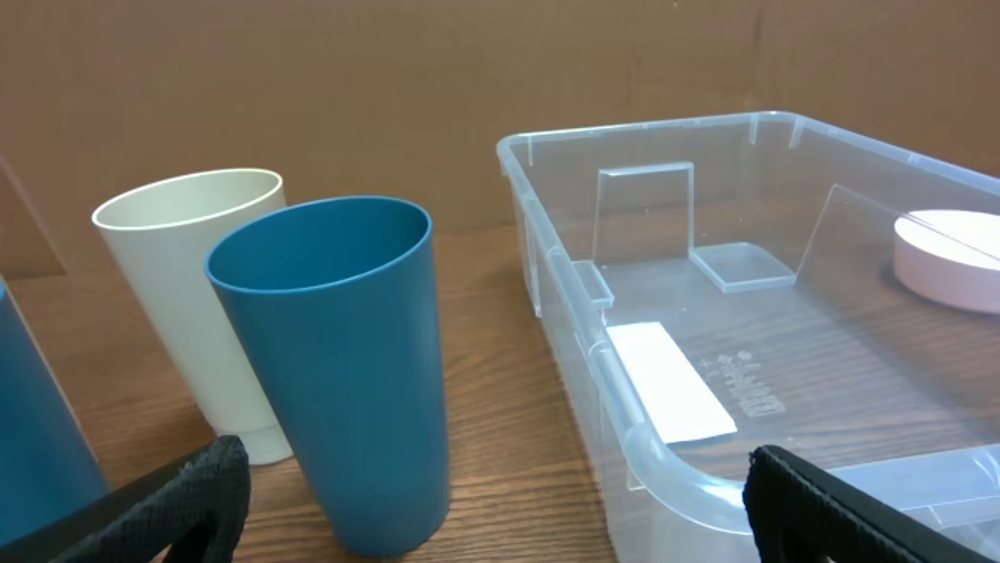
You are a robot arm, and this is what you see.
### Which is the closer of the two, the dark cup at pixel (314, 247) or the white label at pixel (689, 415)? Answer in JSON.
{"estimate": "dark cup"}

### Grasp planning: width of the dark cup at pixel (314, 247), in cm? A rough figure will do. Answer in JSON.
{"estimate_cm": 7}

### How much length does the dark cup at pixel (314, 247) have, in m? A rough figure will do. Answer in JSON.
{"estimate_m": 0.18}

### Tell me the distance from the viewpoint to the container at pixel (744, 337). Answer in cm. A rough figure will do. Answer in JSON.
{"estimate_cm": 40}

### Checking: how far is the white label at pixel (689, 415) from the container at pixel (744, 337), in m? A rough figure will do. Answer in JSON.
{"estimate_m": 0.11}

